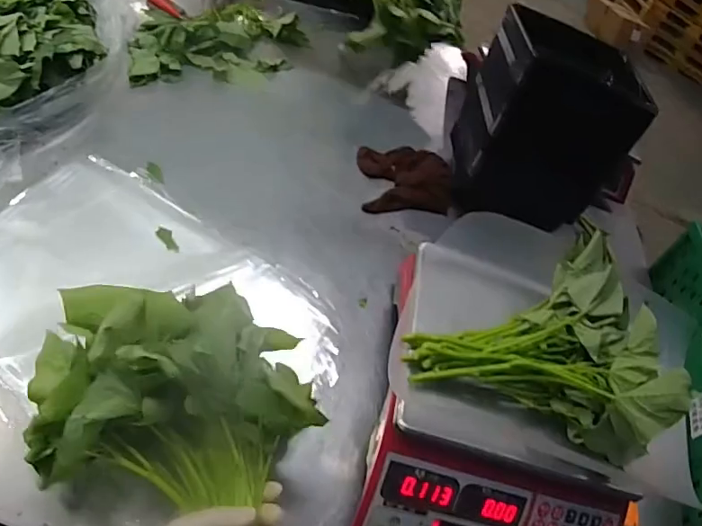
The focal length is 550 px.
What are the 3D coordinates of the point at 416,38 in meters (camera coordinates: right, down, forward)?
(0.128, -0.387, 0.903)

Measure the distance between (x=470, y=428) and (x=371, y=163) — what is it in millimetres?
455

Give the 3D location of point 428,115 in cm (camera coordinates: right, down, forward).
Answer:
(14.6, -26.2, 95.8)

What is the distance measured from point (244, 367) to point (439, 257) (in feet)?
0.835

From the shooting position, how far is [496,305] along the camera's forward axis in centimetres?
60.5

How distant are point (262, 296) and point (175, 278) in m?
0.100

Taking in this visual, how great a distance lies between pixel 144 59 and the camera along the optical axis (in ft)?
2.752

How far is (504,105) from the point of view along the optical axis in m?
0.676

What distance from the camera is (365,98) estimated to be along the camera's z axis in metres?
0.954

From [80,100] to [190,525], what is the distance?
675mm

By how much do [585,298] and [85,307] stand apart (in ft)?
1.572

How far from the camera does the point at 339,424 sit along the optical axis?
554mm

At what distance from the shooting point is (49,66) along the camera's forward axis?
66.7 centimetres

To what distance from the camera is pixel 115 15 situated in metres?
0.890

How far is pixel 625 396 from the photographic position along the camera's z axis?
0.442 metres

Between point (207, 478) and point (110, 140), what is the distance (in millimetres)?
528

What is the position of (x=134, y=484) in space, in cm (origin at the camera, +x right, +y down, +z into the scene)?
(-19.6, 20.4, 45.2)

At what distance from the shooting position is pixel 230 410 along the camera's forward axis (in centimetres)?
41.2
